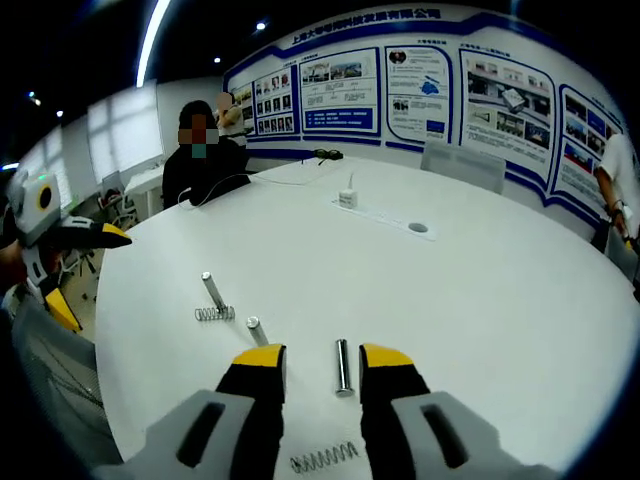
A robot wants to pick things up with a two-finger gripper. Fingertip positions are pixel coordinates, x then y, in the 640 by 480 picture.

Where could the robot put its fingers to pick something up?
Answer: [[326, 367], [360, 364]]

